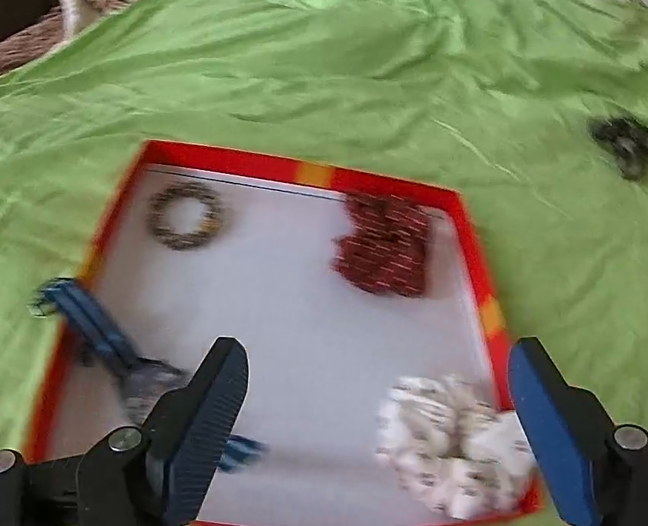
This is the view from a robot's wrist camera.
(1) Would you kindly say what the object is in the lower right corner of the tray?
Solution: It is a white, gathered fabric item with small dark markings that looks like a scrunchie.
(2) depth from camera for the spot at (172, 440)
Solution: about 3.4 inches
(3) camera to the green bedsheet at (384, 81) distance pls
Solution: about 20.9 inches
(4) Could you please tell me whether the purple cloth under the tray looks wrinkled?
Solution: The cloth under the tray does look wrinkled, but it is green rather than purple.
(5) Quick one: depth of the white scrunchie at (455, 443)?
Solution: about 8.8 inches
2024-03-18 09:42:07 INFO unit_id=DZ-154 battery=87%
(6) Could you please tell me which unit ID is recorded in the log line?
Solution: The unit ID recorded in the log line is DZ-154.
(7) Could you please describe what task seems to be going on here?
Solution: The gripper seems to be picking up small accessories and placing them in, or taking them out of, a tray.
(8) Which is closer to the camera if you compare the red-rimmed tray at (475, 264) and the spot at (623, 140)?
Solution: the red-rimmed tray at (475, 264)
